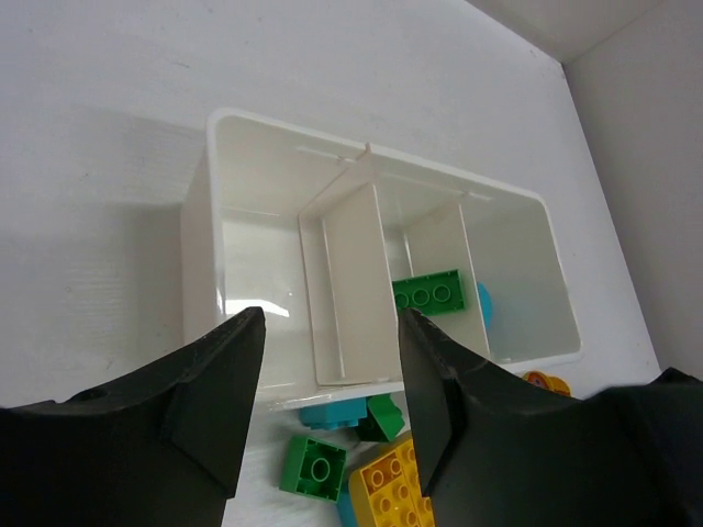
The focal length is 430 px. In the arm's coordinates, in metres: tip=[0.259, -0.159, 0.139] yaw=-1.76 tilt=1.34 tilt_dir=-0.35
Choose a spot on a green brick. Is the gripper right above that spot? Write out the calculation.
Green brick: pixel (385, 422)
Spot straight below the gripper: (211, 372)
Gap right in the picture ≈ 0.109 m
Gap up in the picture ≈ -0.025 m
Picture right, in the arm's axes = (cos(yaw), sin(yaw)) = (cos(-1.76), sin(-1.76)) = (-0.188, -0.982)
Picture up, in the arm's axes = (-sin(yaw), cos(yaw)) = (0.982, -0.188)
Move = gap right · picture right + gap up · picture up = 0.109 · (-0.188, -0.982) + (-0.025) · (0.982, -0.188) = (-0.045, -0.102) m
New position = tip + move = (0.259, -0.159) + (-0.045, -0.102) = (0.214, -0.261) m
Length of the move = √((-0.045)² + (-0.102)²) = 0.111 m
Lined up (within 0.02 m)? 0.111 ≥ 0.02, so no
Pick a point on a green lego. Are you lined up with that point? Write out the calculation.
Green lego: pixel (313, 469)
Spot straight below the gripper: (211, 372)
Gap right in the picture ≈ 0.066 m
Gap up in the picture ≈ -0.053 m
Picture right, in the arm's axes = (cos(yaw), sin(yaw)) = (cos(-1.76), sin(-1.76)) = (-0.188, -0.982)
Picture up, in the arm's axes = (-sin(yaw), cos(yaw)) = (0.982, -0.188)
Move = gap right · picture right + gap up · picture up = 0.066 · (-0.188, -0.982) + (-0.053) · (0.982, -0.188) = (-0.064, -0.055) m
New position = tip + move = (0.259, -0.159) + (-0.064, -0.055) = (0.195, -0.214) m
Length of the move = √((-0.064)² + (-0.055)²) = 0.084 m
Lined up (within 0.02 m)? 0.084 ≥ 0.02, so no
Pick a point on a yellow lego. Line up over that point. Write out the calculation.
Yellow lego: pixel (385, 488)
Spot straight below the gripper: (211, 372)
Gap right in the picture ≈ 0.103 m
Gap up in the picture ≈ -0.064 m
Picture right, in the arm's axes = (cos(yaw), sin(yaw)) = (cos(-1.76), sin(-1.76)) = (-0.188, -0.982)
Picture up, in the arm's axes = (-sin(yaw), cos(yaw)) = (0.982, -0.188)
Move = gap right · picture right + gap up · picture up = 0.103 · (-0.188, -0.982) + (-0.064) · (0.982, -0.188) = (-0.082, -0.089) m
New position = tip + move = (0.259, -0.159) + (-0.082, -0.089) = (0.177, -0.248) m
Length of the move = √((-0.082)² + (-0.089)²) = 0.121 m
Already lined up (within 0.02 m)? 0.121 ≥ 0.02, so no
